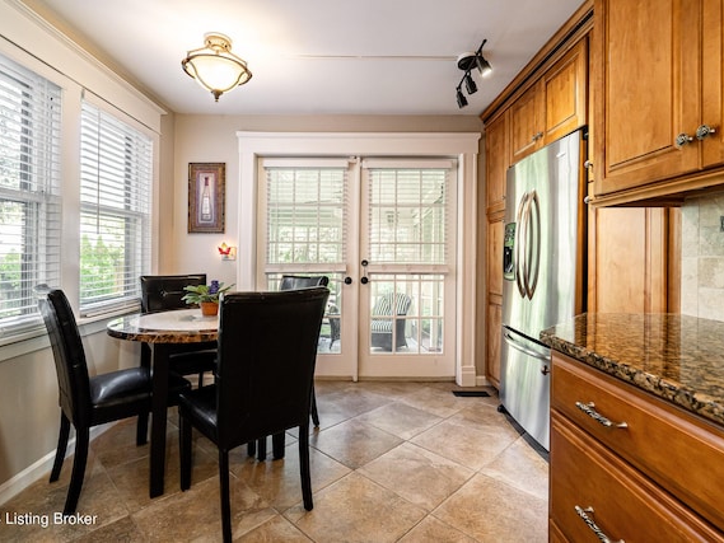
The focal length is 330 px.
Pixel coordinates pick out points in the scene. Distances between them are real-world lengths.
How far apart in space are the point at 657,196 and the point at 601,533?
1.02 meters

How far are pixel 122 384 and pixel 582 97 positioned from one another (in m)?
2.81

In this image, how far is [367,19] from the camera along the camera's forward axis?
185 cm

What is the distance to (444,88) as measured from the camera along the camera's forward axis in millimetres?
2577

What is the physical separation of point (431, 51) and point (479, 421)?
250 cm

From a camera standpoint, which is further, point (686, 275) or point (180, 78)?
point (180, 78)

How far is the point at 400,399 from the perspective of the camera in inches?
107

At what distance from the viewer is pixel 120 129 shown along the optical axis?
7.84ft

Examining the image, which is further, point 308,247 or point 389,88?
point 308,247

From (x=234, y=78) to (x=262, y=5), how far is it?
0.40 metres

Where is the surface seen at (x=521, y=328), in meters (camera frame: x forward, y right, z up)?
(2.23, 1.06, -0.38)

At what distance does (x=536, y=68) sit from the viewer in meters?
2.20

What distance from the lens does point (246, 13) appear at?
1808 mm

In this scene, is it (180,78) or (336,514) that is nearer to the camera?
(336,514)

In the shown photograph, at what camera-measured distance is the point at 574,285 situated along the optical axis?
179 cm

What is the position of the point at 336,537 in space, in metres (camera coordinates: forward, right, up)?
(1.36, -0.10, -1.08)

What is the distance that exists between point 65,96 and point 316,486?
2519mm

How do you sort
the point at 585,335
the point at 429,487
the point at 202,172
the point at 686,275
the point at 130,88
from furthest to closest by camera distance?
1. the point at 202,172
2. the point at 130,88
3. the point at 429,487
4. the point at 686,275
5. the point at 585,335

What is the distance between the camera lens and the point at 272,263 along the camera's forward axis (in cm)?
314

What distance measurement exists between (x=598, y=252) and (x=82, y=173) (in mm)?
2991

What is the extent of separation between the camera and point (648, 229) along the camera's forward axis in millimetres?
1472

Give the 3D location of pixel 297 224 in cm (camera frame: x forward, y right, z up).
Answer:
(313, -61, 44)

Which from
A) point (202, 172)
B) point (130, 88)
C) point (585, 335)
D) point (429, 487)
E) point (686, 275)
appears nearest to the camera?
point (585, 335)
